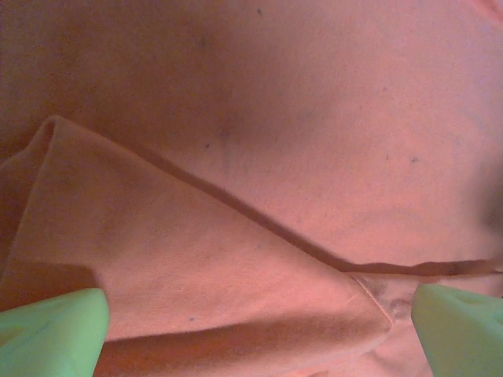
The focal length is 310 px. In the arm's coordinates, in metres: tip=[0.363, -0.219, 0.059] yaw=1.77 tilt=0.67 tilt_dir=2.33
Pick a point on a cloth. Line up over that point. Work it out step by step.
Cloth: at (255, 169)
Spot straight below the gripper: (219, 272)
Gap right in the image ≈ 0.026 m
Gap up in the image ≈ 0.038 m
Image right, in the arm's axes = (cos(yaw), sin(yaw)) = (cos(1.77), sin(1.77)) = (-0.198, 0.980)
Image up, in the arm's axes = (-sin(yaw), cos(yaw)) = (-0.980, -0.198)
Move = gap right × image right + gap up × image up = 0.026 × (-0.198, 0.980) + 0.038 × (-0.980, -0.198) = (-0.042, 0.018) m
New position = tip + move = (0.363, -0.219) + (-0.042, 0.018) = (0.321, -0.201) m
Length of the move = √((-0.042)² + 0.018²) = 0.046 m
Lined up before moving (within 0.02 m)? 0.046 ≥ 0.02, so no
